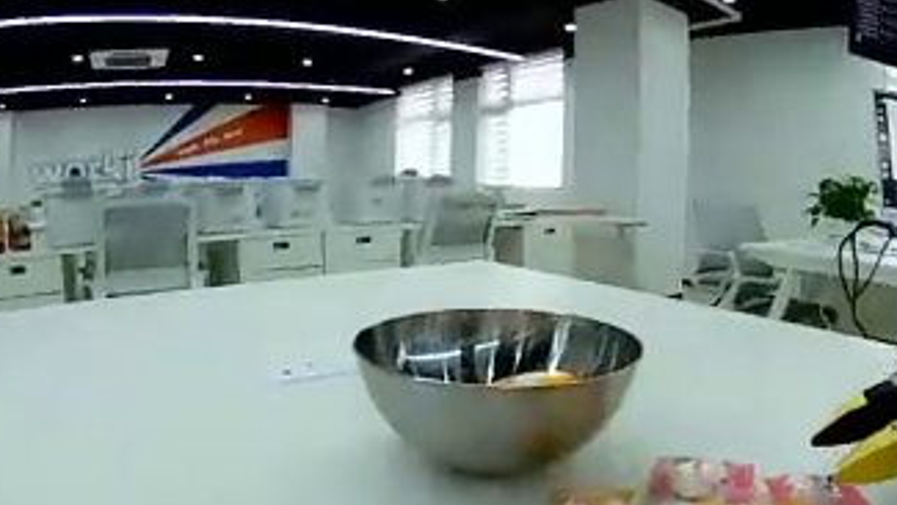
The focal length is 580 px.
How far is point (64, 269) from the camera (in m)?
1.837
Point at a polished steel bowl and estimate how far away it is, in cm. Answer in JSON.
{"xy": [484, 390], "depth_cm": 30.9}
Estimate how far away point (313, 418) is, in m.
0.473
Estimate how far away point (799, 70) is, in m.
4.392
